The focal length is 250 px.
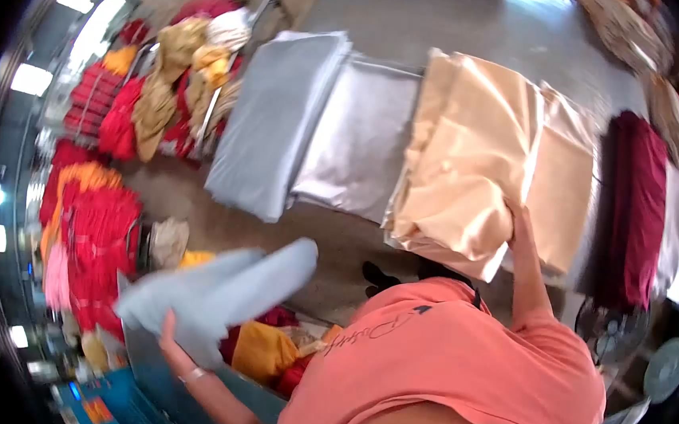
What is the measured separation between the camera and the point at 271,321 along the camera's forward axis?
1.11m

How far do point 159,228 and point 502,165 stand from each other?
2007 mm

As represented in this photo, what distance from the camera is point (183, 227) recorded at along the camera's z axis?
1579 mm

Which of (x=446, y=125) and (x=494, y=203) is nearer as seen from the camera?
(x=494, y=203)

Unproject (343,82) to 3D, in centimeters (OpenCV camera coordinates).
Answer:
(0.7, -36.3, 62.0)

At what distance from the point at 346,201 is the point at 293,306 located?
877 mm

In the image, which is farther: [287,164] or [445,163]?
[287,164]

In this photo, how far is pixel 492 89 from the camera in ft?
1.47

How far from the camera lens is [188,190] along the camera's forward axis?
5.138 feet

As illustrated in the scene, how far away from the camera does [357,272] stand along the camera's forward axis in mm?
1322

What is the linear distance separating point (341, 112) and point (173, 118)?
4.575 feet

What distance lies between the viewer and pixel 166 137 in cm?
135.3

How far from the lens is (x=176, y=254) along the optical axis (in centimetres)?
152.7

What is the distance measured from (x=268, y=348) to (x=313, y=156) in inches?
37.33

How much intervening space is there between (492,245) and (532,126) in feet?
1.07

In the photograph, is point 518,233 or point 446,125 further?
point 446,125

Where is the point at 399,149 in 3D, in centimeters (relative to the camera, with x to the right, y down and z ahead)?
(14.8, -15.6, 58.7)

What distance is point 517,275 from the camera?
0.36 m

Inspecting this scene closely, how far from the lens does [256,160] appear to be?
617 mm

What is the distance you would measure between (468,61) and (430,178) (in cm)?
35.2

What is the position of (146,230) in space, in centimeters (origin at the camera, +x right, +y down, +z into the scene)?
(-156.4, 15.0, 152.3)
